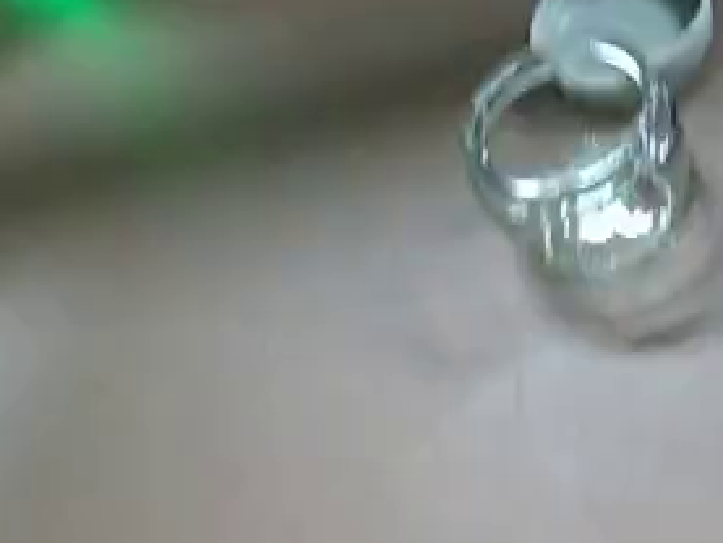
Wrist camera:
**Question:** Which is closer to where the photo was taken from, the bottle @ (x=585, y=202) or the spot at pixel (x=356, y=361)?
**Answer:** The bottle @ (x=585, y=202), by the look of it.

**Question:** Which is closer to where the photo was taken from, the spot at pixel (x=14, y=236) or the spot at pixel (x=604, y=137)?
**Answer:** The spot at pixel (x=604, y=137), by the look of it.

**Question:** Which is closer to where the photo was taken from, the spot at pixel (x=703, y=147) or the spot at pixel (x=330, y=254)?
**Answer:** The spot at pixel (x=703, y=147), by the look of it.

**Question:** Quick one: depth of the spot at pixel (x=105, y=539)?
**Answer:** Close to 44.8 cm.

